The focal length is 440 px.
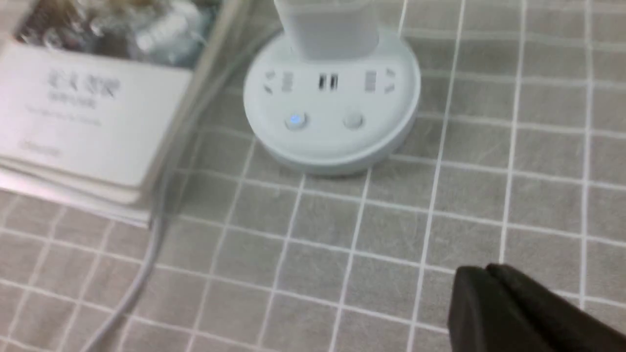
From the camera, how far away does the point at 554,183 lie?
30.9 centimetres

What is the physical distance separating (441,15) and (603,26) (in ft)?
0.407

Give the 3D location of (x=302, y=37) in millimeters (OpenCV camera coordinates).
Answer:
(-14, -106, 321)

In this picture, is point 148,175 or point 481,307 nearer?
point 481,307

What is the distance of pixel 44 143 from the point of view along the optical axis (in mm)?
343

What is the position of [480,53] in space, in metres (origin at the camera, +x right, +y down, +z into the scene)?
(0.127, -0.105, 0.357)

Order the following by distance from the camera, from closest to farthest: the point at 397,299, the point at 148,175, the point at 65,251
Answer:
1. the point at 397,299
2. the point at 148,175
3. the point at 65,251

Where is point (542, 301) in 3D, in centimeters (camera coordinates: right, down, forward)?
(4.5, 2.4, 9.1)

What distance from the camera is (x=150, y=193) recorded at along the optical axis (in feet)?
1.113

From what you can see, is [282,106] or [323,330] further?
[282,106]

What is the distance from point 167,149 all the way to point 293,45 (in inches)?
4.89

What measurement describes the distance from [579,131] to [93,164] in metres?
0.354

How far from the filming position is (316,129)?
32.0 centimetres

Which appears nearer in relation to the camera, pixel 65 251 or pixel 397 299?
pixel 397 299

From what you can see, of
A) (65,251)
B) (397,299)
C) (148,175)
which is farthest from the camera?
(65,251)

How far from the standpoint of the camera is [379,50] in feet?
1.106

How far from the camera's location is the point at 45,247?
13.88 inches

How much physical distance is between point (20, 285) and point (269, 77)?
25.1cm

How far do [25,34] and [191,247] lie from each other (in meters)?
0.249

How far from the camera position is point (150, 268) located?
1.086 ft

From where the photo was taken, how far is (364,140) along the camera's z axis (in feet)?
1.024

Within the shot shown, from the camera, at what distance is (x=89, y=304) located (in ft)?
1.083

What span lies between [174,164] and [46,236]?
11.8 centimetres
